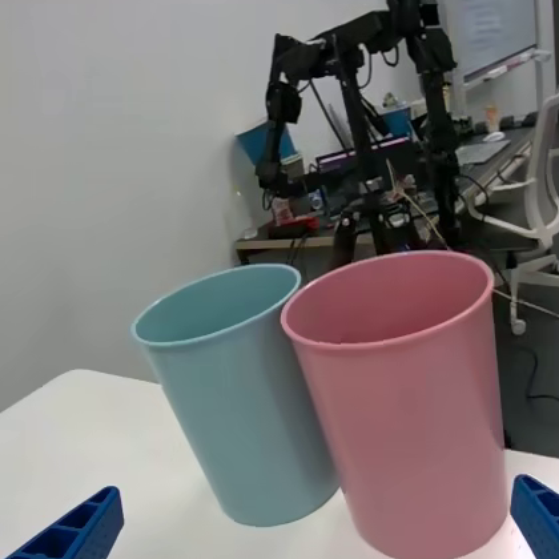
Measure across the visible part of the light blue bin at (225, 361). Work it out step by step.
Physical size ≈ 26.3 cm
Edge pixels: (203, 279), (319, 504)
Apparent size = sqrt((319 - 203)^2 + (504 - 279)^2) = 253 px
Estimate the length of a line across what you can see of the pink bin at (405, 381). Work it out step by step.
Physical size ≈ 13.9 cm
Edge pixels: (318, 414), (499, 401)
Apparent size = sqrt((499 - 318)^2 + (414 - 401)^2) = 181 px
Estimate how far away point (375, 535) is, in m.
0.455
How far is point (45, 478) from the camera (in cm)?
70.2
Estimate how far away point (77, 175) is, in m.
1.525
